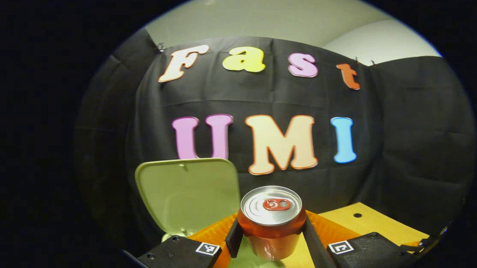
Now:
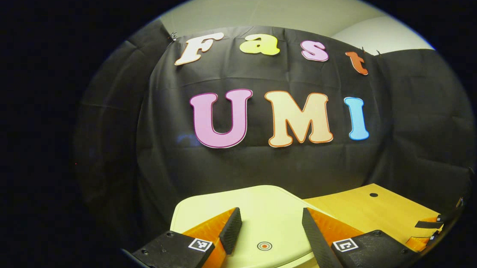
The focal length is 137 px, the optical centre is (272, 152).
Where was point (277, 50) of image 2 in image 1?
[262, 66]
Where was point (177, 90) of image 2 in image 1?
[161, 110]
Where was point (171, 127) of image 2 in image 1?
[156, 150]
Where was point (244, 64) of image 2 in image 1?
[227, 83]
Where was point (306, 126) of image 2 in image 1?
[289, 153]
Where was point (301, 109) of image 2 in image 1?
[284, 134]
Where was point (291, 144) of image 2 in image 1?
[273, 171]
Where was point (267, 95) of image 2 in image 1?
[248, 120]
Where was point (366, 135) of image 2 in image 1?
[353, 157]
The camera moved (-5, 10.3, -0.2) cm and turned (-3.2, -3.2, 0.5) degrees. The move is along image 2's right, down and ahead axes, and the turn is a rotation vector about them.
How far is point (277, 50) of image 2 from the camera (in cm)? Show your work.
Match in image 1: (262, 66)
Lens distortion: too large to triangulate
Depth ≈ 54.2 cm
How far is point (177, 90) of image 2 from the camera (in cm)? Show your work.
Match in image 1: (161, 110)
Lens distortion: too large to triangulate
Depth ≈ 49.0 cm
